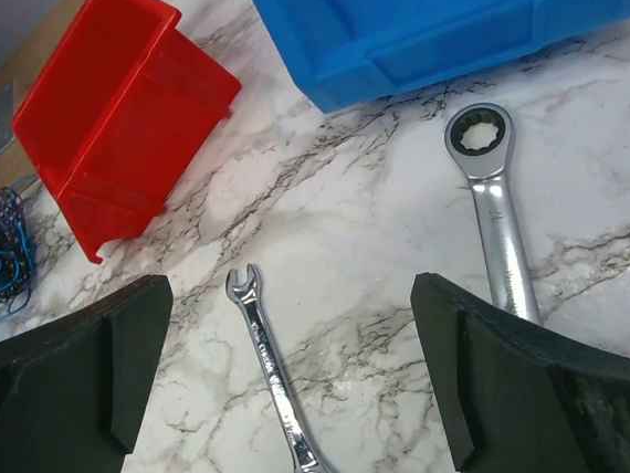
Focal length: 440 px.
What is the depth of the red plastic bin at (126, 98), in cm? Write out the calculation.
Actual span ≈ 13.2 cm
Edge pixels: (57, 204), (175, 28)
Apparent span = sqrt((175 - 57)^2 + (204 - 28)^2) = 212 px
Distance from the camera = focal length * actual span / apparent span = 440 * 13.2 / 212 = 27.4 cm
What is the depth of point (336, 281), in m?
0.243
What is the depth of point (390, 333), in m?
0.220
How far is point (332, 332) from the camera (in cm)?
23.7
